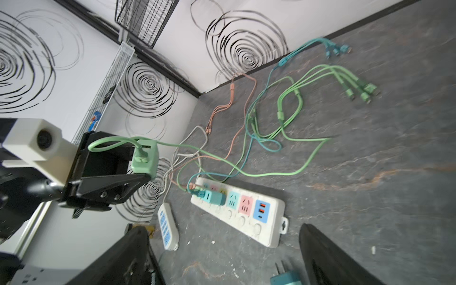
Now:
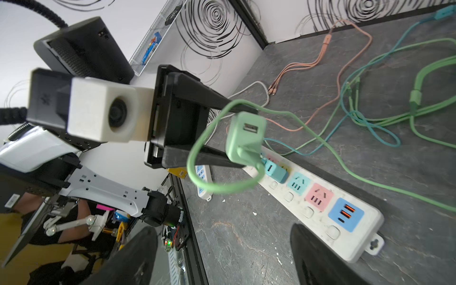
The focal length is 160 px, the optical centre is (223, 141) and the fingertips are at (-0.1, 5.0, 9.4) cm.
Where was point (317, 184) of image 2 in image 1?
[243, 195]
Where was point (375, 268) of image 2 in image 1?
[289, 243]
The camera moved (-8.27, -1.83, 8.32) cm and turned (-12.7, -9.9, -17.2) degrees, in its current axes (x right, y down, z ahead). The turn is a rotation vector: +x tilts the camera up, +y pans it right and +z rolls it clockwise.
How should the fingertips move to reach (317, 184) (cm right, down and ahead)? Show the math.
In image 1: (243, 195)
Lens distortion: small
With the camera's turn undone = (243, 195) rotated by (12.7, 9.9, 17.2) degrees = (258, 166)
Shift in x = 258 - 317 = -59 px
Pixels from centre = 258 - 223 = 35 px
Depth = (focal length × move right - pixels from centre × move ahead) / shift = (160 × (-8.27) - 35 × 8.32) / (-59) = (-1323.2 - 291.2) / (-59) = -1614.4 / (-59) = 27.4 cm
Right of the camera ≈ 16.3 cm
Down from the camera ≈ 6.9 cm
Offset = (right, down, depth) - fingertips = (16.3, 6.9, 27.4) - (-0.1, 5.0, 9.4) = (16.4, 1.9, 18.0) cm
Between the fingers? no
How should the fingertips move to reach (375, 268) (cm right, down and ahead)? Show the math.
In image 1: (289, 243)
Lens distortion: small
With the camera's turn undone = (289, 243) rotated by (12.7, 9.9, 17.2) degrees = (286, 221)
Shift in x = 286 - 375 = -89 px
Pixels from centre = 286 - 223 = 63 px
Depth = (focal length × move right - pixels from centre × move ahead) / shift = (160 × (-8.27) - 63 × 8.32) / (-89) = (-1323.2 - 524.16) / (-89) = -1847.36 / (-89) = 20.8 cm
Right of the camera ≈ 20.0 cm
Down from the camera ≈ 15.6 cm
Offset = (right, down, depth) - fingertips = (20.0, 15.6, 20.8) - (-0.1, 5.0, 9.4) = (20.1, 10.6, 11.4) cm
Between the fingers? no
